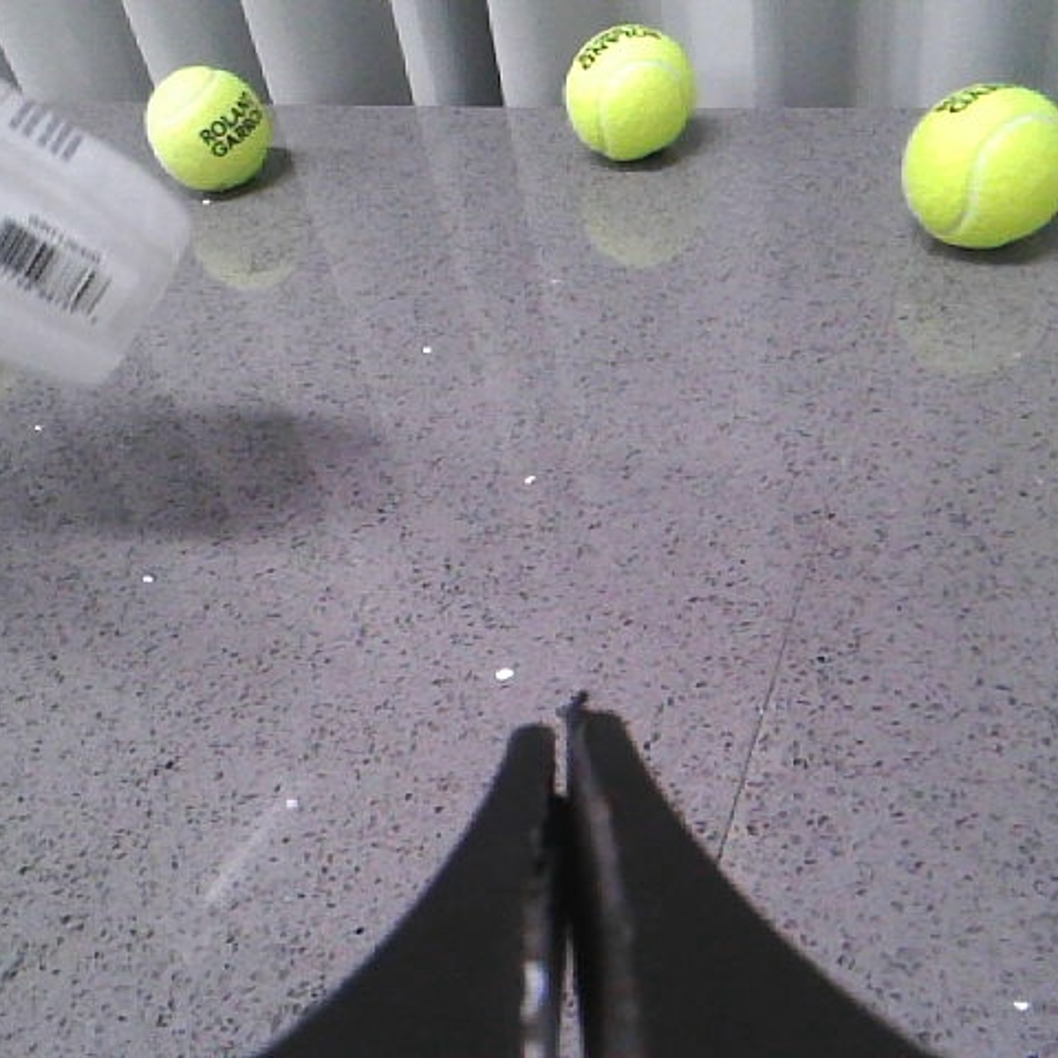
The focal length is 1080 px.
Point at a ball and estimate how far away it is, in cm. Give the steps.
Pixel: (992, 153)
Endpoints: (989, 84), (989, 247)
Size in the image = 247 − 84 = 163 px
True size ≈ 6.2 cm
Depth = focal length × true size ÷ size in the image = 1080 × 6.2 ÷ 163 = 41.1 cm
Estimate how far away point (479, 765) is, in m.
0.299
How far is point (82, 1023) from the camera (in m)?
0.260
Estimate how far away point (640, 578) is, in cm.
34.4
